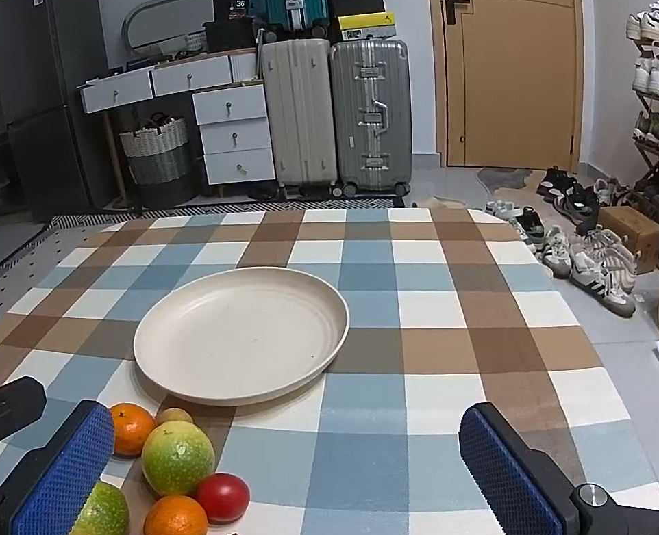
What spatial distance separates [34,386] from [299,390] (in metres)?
0.220

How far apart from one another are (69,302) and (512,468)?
526 mm

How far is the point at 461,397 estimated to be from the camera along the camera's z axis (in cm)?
31.0

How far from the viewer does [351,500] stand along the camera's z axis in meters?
0.237

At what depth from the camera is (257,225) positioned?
626 millimetres

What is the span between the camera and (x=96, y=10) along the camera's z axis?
1.869m

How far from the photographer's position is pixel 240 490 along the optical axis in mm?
220

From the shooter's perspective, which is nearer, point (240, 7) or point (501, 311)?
point (501, 311)

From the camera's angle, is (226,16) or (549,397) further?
(226,16)

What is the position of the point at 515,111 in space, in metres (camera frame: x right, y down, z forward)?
(1.085, -0.899, 2.149)

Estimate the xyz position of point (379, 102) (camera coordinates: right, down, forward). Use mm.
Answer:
(227, -716, 1733)

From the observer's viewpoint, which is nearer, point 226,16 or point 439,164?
point 226,16

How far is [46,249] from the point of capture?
5.656 ft

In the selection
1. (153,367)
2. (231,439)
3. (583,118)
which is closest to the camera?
(231,439)

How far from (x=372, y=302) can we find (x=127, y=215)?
1.901m

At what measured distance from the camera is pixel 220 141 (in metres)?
1.887

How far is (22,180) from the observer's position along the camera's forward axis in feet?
6.426

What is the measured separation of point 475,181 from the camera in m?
2.120

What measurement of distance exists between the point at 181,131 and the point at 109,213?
594 millimetres

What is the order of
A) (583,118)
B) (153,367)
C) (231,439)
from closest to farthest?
1. (231,439)
2. (153,367)
3. (583,118)

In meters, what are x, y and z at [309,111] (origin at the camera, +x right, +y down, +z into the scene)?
(-0.076, -0.699, 1.791)

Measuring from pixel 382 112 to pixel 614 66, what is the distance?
1.387m

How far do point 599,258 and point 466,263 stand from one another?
0.997m
